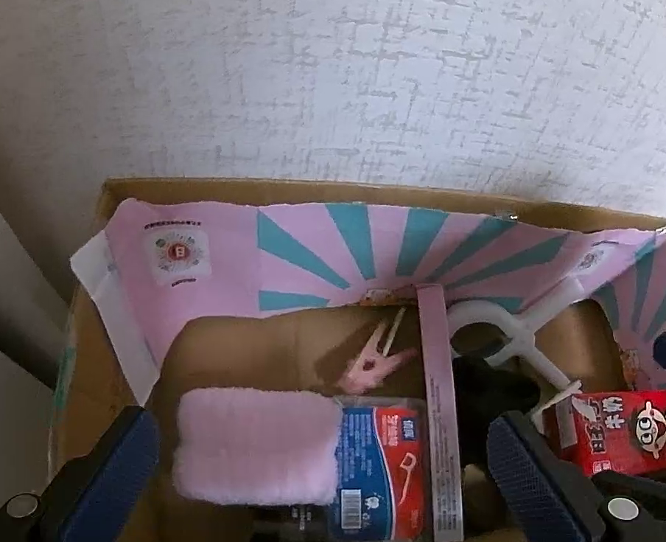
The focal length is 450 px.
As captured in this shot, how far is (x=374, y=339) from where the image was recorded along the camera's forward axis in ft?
0.843

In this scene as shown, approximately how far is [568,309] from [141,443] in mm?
294

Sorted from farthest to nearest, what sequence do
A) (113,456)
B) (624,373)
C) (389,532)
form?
(624,373) > (389,532) > (113,456)

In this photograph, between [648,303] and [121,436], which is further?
[648,303]

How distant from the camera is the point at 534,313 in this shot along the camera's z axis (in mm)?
260

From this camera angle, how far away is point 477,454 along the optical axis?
0.227 m

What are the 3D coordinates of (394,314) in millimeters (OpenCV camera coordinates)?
(37, 25, 267)

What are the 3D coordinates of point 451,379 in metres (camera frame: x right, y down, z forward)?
(0.063, 0.056, 0.227)

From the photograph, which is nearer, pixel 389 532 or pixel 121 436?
pixel 121 436

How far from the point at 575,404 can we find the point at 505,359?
0.056m

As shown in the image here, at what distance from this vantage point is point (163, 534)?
0.642ft

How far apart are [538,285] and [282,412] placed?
6.67 inches

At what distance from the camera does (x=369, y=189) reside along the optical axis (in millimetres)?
205

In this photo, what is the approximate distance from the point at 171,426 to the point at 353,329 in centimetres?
11.7

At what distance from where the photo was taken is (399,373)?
0.812ft

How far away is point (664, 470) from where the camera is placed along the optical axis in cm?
19.2

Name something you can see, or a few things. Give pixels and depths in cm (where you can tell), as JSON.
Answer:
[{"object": "long pink carton", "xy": [437, 416], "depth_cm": 21.6}, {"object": "pink peg", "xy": [371, 363], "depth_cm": 25.0}, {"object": "floss pack", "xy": [384, 473], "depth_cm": 19.9}, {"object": "pink cloth", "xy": [250, 444]}, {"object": "white textured wall", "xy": [398, 24]}]

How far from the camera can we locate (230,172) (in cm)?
18.8
